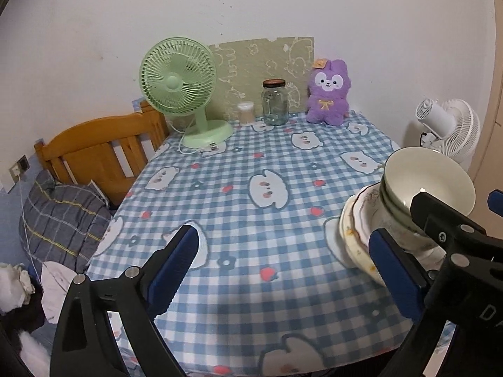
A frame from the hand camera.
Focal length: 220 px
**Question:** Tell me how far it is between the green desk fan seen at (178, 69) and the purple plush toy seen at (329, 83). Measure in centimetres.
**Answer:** 44.2 cm

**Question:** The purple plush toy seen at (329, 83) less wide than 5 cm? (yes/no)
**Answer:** No

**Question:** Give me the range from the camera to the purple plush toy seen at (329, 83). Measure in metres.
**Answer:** 0.627 m

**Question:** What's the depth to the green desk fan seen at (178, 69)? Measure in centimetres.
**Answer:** 42.8 cm

